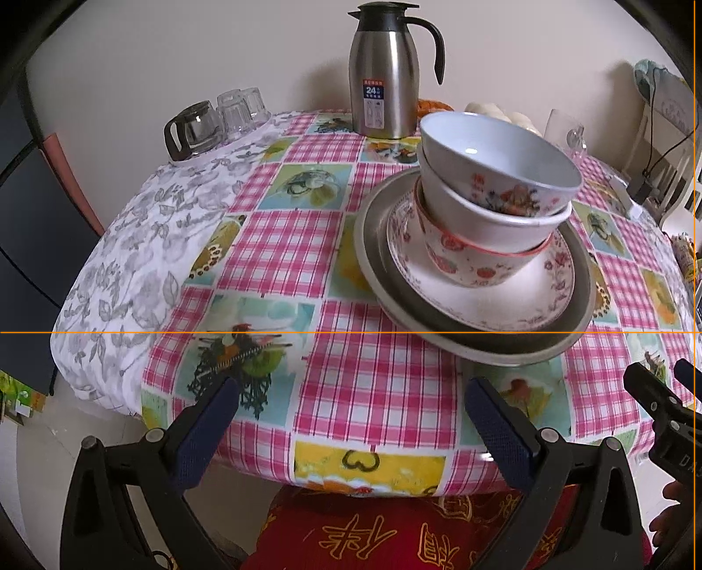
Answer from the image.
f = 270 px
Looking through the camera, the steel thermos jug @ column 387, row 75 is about 12.6 inches away.
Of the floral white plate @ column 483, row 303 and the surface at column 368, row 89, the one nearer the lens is the floral white plate @ column 483, row 303.
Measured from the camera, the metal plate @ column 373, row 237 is 8.4 inches away.
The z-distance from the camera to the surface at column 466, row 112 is 6.2 inches.
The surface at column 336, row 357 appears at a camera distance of 8.6 inches.
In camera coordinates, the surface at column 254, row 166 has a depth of 15.8 inches.
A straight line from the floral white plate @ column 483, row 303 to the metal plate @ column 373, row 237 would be 4.1 inches long.
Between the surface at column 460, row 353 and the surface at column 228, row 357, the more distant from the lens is the surface at column 228, row 357.
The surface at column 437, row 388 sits 7.7 inches from the camera.
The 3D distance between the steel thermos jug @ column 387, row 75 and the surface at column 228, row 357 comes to 18.2 inches.
